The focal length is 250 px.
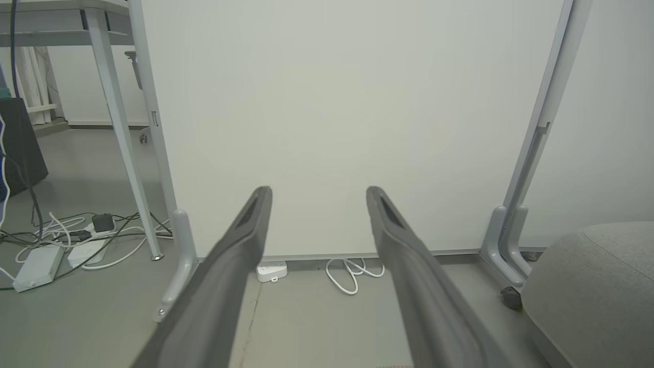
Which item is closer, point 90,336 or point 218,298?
point 218,298

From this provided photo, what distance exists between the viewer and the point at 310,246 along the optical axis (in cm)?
76.1

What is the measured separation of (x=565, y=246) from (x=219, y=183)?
0.806 meters

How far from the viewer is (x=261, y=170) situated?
2.148 ft

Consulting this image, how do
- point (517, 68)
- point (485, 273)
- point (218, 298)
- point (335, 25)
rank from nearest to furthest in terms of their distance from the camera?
point (218, 298)
point (335, 25)
point (517, 68)
point (485, 273)

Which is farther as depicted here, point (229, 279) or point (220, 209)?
point (220, 209)

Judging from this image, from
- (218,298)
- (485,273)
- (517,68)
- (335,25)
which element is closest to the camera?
(218,298)

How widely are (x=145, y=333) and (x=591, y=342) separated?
939 mm

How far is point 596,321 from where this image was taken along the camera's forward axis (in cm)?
39.9

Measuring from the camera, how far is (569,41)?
0.591 meters

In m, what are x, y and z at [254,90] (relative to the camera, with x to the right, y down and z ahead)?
(-0.170, -0.199, 0.580)

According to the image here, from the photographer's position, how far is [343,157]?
0.660 meters

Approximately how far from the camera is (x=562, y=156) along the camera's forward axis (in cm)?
71.1

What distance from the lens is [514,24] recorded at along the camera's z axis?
56.7cm

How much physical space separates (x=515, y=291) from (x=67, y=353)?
1167mm

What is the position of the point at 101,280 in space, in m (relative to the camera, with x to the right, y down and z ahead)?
(-0.704, 0.325, 0.740)

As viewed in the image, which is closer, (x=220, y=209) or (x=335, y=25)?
(x=335, y=25)

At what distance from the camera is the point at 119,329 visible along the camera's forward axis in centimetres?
59.8

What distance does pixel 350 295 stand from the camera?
2.401ft

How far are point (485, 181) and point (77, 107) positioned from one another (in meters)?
3.870

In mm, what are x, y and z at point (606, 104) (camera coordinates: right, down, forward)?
(777, -201, 654)

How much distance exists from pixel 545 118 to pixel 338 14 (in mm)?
624

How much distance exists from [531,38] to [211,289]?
82.0 centimetres
